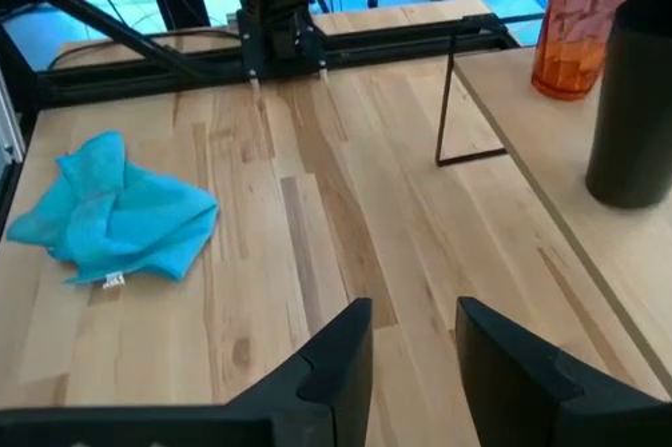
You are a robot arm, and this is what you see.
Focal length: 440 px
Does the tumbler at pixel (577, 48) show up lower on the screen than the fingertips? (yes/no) No.
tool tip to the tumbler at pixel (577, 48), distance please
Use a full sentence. The gap between the jaw tips and the tumbler at pixel (577, 48) is about 0.378 meters.
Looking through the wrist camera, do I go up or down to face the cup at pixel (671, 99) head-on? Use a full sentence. Seen from the hand camera, aiming at the cup at pixel (671, 99) calls for a shift up.
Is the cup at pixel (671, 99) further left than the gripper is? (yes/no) no
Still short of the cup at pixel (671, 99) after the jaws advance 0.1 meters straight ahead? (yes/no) yes
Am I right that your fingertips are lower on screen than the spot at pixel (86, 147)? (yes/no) Yes.
